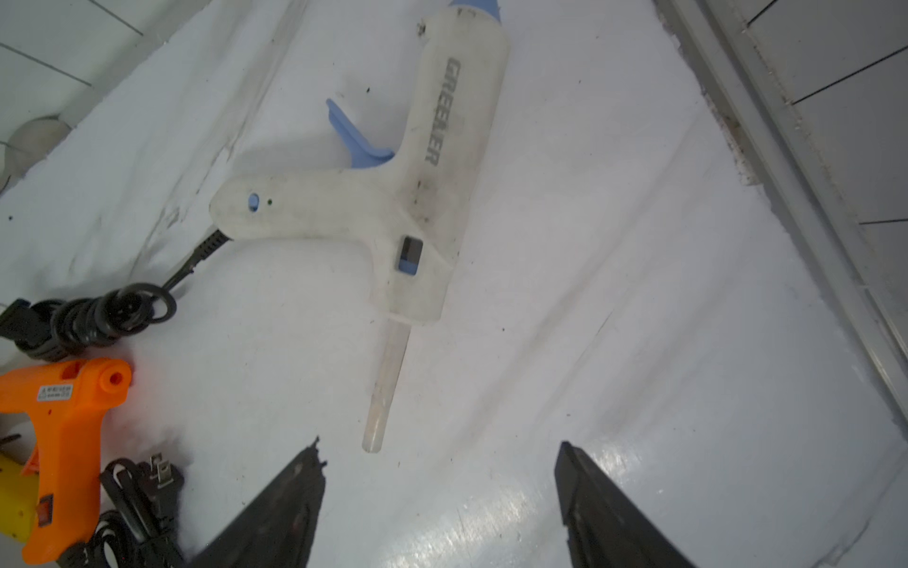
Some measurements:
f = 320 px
How much further along its pointing direction must the tool tip go to reach the level of the pale blue-triggered gun located at x=431, y=171? Report lengths in inches. Round it.
Answer:
4 in
please estimate depth for the orange gun located at x=65, y=417
Report lengths in inches. Round it.
Answer:
8 in
Tell me if the tool tip is pointed at the pale blue-triggered gun located at x=431, y=171 with no more than 2 in of miss. Reply YES or NO.
Answer:
NO
Estimate the left/right move needed to align the gripper with the orange gun located at x=65, y=417. Report lengths in inches. Round it.
Answer:
Left 9 in
